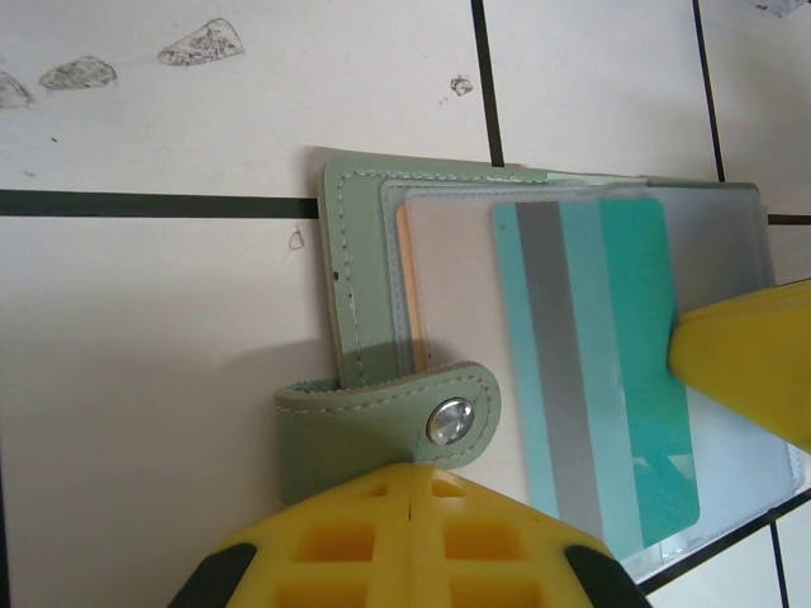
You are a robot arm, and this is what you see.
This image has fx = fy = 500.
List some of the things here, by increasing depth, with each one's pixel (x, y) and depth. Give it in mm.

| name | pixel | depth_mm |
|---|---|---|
| green leather card holder | [357, 422] | 83 |
| teal plastic card | [589, 299] | 121 |

